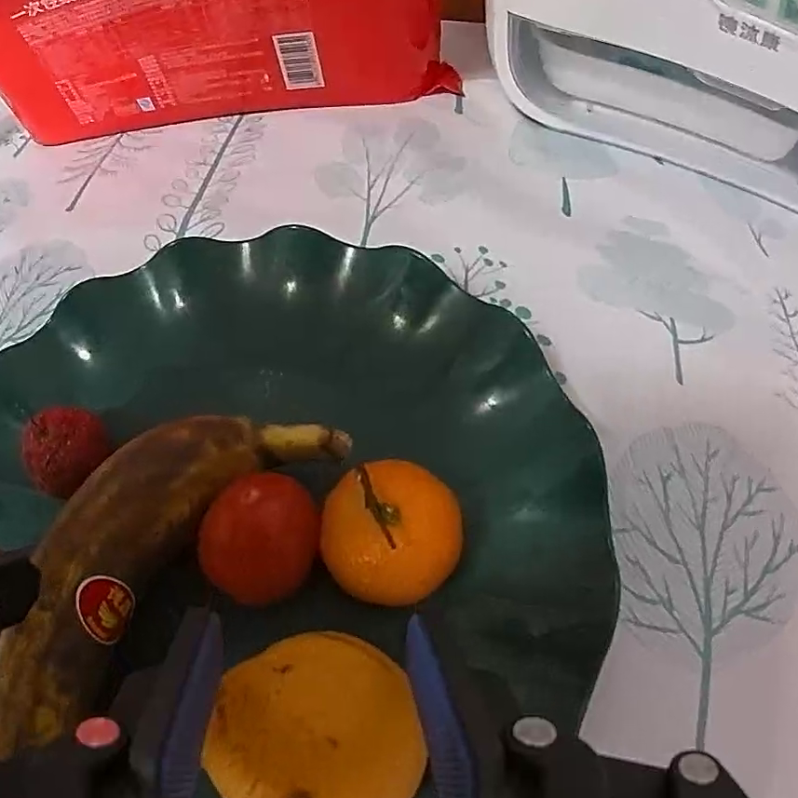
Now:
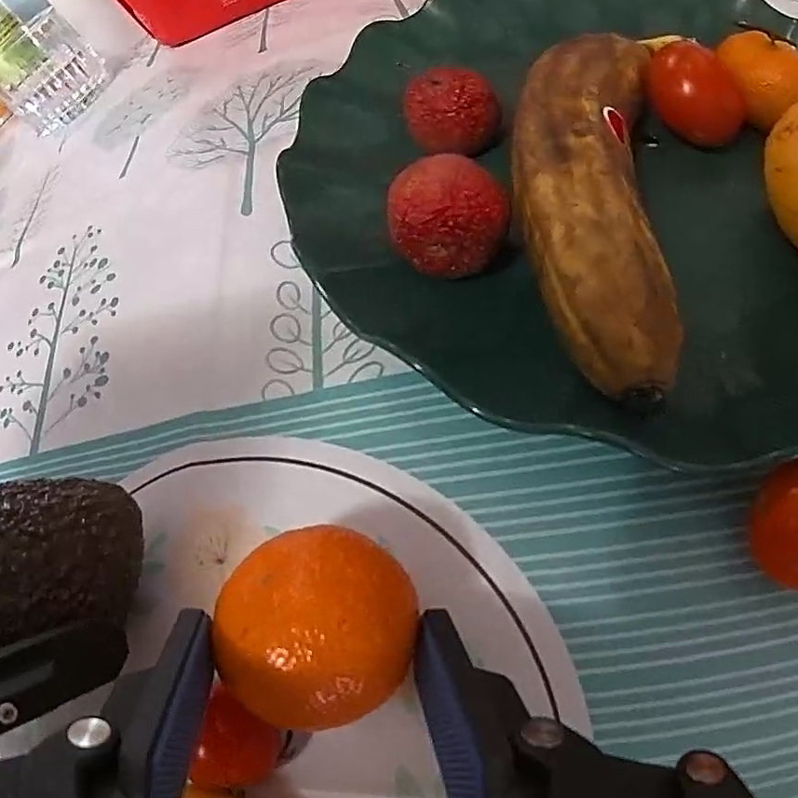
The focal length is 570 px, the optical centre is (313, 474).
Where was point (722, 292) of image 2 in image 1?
hidden
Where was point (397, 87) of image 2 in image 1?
[65, 378]
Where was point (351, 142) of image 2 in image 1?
out of view
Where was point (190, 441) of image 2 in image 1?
out of view
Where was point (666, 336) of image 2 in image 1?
hidden
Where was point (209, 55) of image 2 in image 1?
[46, 181]
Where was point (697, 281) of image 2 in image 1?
hidden
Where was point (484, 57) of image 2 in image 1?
[161, 358]
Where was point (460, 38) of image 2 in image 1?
[154, 323]
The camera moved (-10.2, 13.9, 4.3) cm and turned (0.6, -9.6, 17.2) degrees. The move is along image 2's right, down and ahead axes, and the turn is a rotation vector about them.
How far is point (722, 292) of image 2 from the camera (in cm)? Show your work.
Match in image 1: hidden, so can't triangulate
Depth ≈ 11.7 cm
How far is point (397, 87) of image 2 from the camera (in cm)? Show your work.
Match in image 1: (65, 378)
Lens distortion: too large to triangulate
Depth ≈ 18.1 cm
